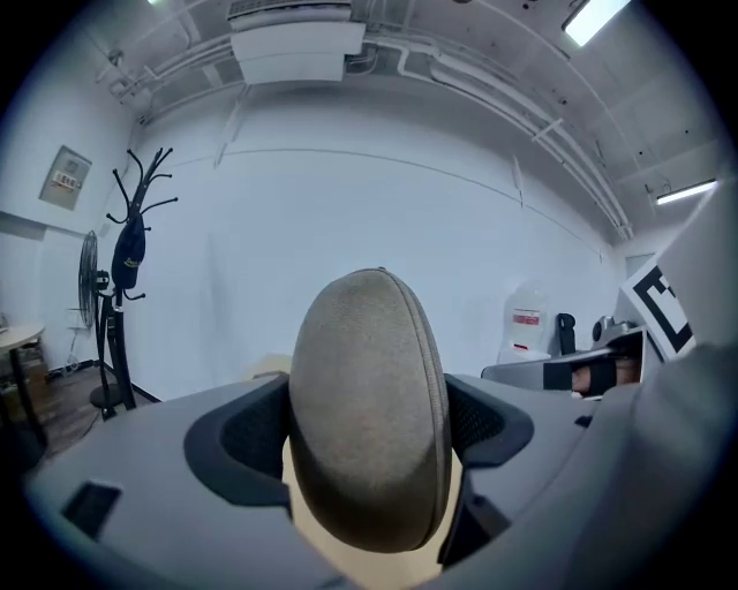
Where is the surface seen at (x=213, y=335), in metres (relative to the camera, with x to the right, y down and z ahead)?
(-1.157, 0.320, 1.024)

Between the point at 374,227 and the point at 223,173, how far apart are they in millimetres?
1401

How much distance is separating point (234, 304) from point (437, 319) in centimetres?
149.4

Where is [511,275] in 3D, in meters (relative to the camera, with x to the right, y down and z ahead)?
(1.383, -0.165, 1.459)

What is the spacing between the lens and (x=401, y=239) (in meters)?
1.27

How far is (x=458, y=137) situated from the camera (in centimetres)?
144.8

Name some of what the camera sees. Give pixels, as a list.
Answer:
- oval case (369, 420)

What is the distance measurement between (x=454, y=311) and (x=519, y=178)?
2.05 meters

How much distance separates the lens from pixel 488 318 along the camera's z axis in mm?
1378

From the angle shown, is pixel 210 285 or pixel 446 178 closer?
pixel 210 285

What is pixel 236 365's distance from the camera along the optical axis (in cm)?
104.5

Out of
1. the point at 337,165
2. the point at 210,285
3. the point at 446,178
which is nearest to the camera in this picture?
the point at 210,285

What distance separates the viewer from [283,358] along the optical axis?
100.6 centimetres

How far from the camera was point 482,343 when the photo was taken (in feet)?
4.46

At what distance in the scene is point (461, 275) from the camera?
4.414ft

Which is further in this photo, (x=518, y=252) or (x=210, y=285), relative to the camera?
(x=518, y=252)

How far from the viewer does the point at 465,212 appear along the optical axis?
4.556ft

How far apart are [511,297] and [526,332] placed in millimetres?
365
